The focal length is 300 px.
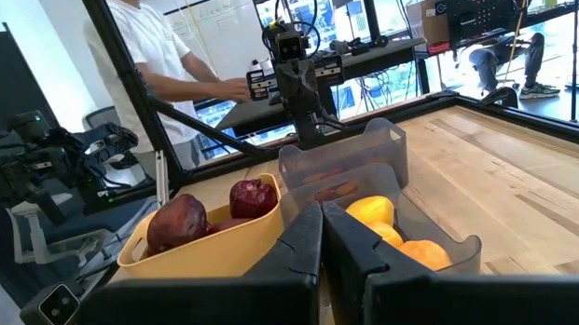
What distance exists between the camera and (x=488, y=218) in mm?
342

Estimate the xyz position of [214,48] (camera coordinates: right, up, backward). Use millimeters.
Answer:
(-765, 1170, -3134)

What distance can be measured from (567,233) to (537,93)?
3.247 meters

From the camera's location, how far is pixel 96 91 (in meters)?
3.479

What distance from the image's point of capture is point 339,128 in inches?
29.93

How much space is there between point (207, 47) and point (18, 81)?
5.187 ft

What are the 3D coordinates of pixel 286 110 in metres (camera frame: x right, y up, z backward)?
(-0.006, 0.126, -0.736)

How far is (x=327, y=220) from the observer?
3.45 inches

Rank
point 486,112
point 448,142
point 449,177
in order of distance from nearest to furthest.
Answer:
point 449,177 → point 448,142 → point 486,112

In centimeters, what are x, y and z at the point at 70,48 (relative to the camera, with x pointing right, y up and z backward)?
(-239.2, 124.3, -334.0)

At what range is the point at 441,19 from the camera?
1.980 metres

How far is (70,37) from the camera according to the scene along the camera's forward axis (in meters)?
3.299

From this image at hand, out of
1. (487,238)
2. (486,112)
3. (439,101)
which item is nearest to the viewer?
(487,238)

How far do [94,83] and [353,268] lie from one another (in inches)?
163.17

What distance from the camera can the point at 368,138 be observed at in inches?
21.94

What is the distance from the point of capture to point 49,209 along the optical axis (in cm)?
70.7

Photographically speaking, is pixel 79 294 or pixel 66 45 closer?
pixel 79 294

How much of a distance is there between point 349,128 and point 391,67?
1.445ft

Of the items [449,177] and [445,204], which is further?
[449,177]

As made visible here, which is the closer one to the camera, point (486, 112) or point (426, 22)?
point (486, 112)

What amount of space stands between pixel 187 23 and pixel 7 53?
147.8cm

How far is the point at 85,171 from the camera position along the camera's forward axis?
78.5 cm

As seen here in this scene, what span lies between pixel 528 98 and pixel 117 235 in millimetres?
3531
